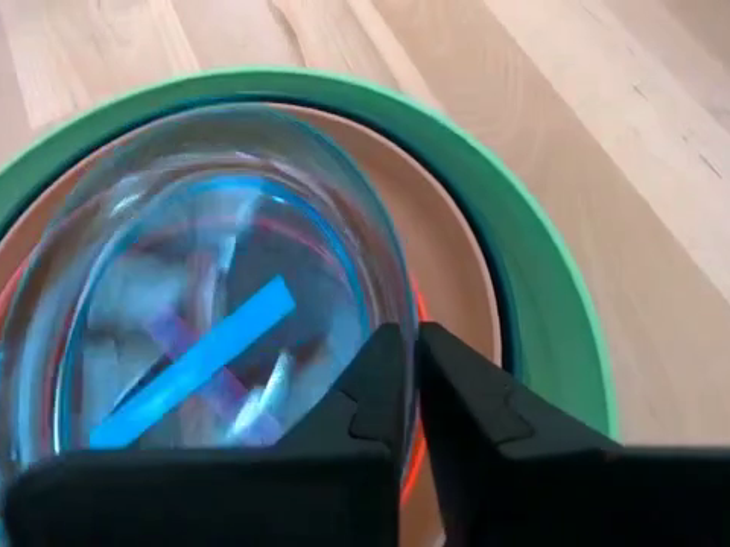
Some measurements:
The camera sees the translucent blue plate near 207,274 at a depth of 171 millimeters.
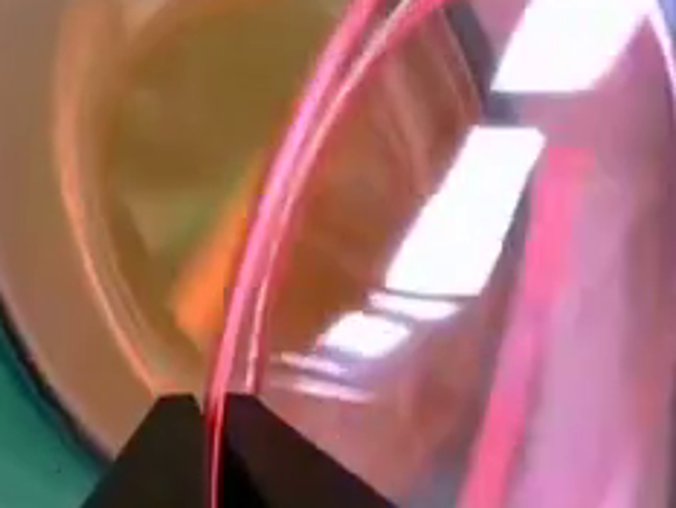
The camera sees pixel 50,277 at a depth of 197 millimeters.
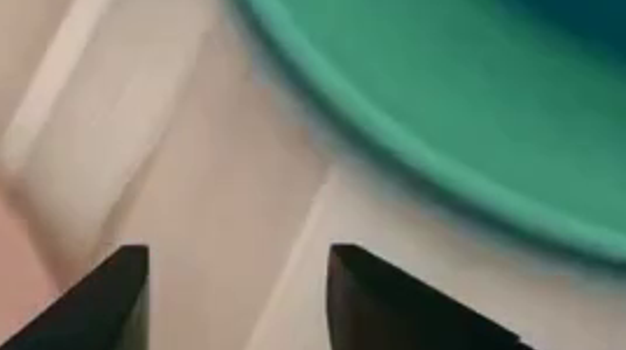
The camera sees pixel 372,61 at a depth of 188 millimeters.
